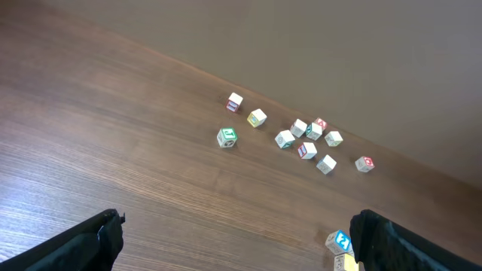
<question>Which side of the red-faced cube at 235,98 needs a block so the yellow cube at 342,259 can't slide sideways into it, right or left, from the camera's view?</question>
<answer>Right.</answer>
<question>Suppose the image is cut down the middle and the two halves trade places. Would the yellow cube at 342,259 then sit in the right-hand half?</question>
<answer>No.</answer>
